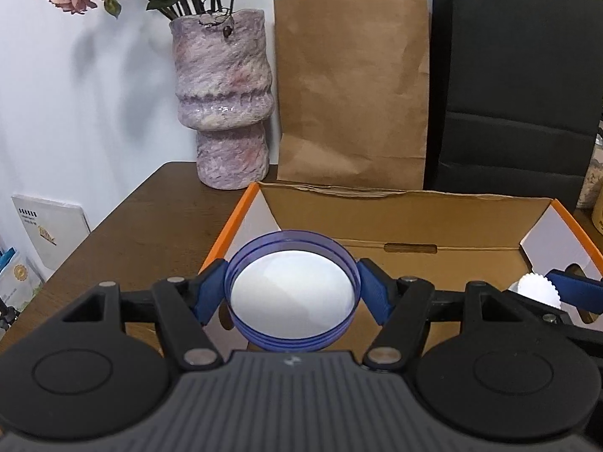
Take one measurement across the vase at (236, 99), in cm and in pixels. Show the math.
Actual size ~ 12.4 cm
Endpoints: (179, 105), (272, 96)
Size in pixels = sqrt((272 - 179)**2 + (105 - 96)**2) = 93 px
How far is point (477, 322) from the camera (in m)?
0.07
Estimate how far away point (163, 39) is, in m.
0.46
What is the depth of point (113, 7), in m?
0.29
